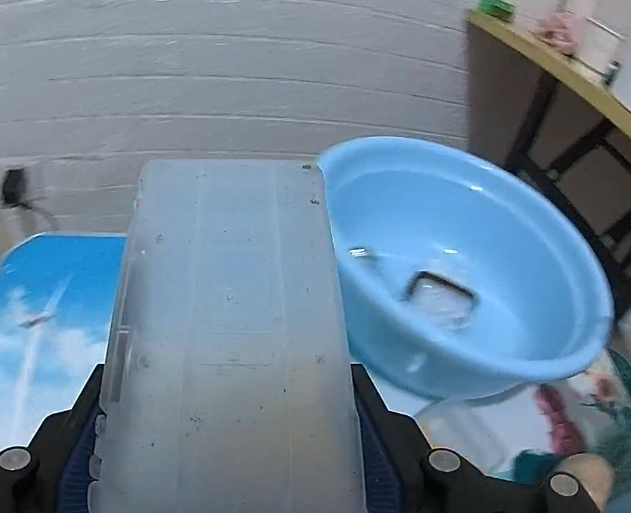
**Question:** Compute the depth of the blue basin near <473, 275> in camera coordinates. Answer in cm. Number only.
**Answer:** 41.2

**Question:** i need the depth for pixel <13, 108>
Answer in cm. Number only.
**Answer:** 60.6

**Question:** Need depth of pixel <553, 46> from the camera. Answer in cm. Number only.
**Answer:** 63.0

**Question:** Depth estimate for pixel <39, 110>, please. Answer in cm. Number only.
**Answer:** 62.9

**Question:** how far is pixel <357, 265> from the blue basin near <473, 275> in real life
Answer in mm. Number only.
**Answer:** 215

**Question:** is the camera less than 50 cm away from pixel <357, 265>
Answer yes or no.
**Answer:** yes

